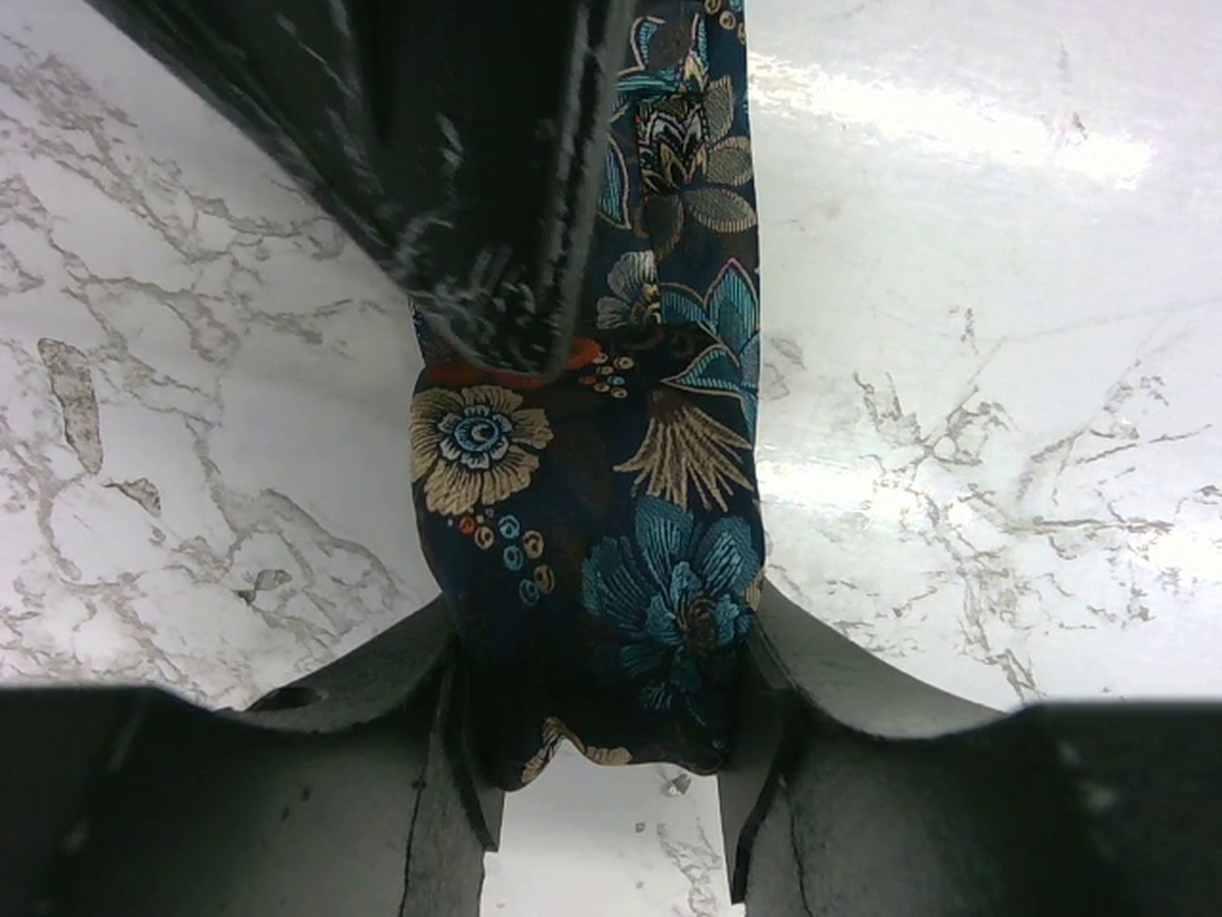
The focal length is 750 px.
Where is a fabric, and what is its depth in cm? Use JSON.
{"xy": [592, 533], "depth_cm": 9.3}
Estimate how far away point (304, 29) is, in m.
0.068
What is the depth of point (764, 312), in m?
0.140
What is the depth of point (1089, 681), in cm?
16.0
